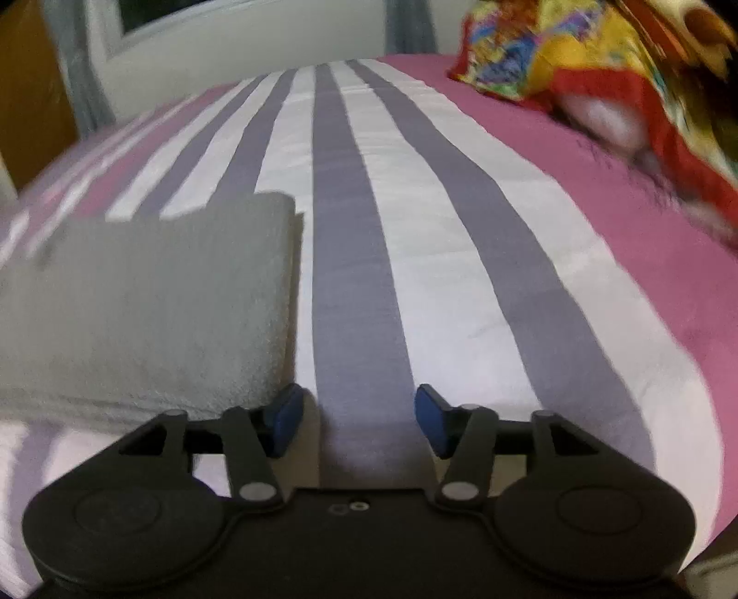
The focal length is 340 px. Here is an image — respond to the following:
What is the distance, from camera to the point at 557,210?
226mm

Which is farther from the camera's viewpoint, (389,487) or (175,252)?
(175,252)

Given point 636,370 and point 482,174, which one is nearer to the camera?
point 636,370

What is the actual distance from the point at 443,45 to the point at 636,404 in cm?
211.5

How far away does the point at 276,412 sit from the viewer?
0.102 m

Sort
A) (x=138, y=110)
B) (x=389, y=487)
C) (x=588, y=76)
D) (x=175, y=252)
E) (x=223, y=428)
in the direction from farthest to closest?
(x=138, y=110), (x=588, y=76), (x=175, y=252), (x=389, y=487), (x=223, y=428)

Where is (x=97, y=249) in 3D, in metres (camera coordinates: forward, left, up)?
(0.236, 0.236, 0.059)

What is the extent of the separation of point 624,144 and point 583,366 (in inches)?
14.95

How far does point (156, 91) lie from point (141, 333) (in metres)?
2.022

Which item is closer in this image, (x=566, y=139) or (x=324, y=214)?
(x=324, y=214)

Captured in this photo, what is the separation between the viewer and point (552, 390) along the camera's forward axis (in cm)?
13.6

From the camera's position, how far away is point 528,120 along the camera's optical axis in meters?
0.391

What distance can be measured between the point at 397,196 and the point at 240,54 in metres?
1.853

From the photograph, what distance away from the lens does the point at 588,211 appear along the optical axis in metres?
0.229

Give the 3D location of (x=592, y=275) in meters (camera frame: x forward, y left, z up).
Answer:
(0.180, -0.145, 0.025)

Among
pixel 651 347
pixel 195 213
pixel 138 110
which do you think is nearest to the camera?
pixel 651 347

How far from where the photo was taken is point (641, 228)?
8.53 inches

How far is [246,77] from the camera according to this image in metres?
1.466

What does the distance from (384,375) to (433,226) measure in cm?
11.5

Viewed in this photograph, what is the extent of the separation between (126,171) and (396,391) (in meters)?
0.532

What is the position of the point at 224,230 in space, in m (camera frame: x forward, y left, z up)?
(0.224, 0.097, 0.060)

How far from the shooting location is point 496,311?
0.168 m

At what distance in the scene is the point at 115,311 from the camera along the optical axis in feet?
0.603
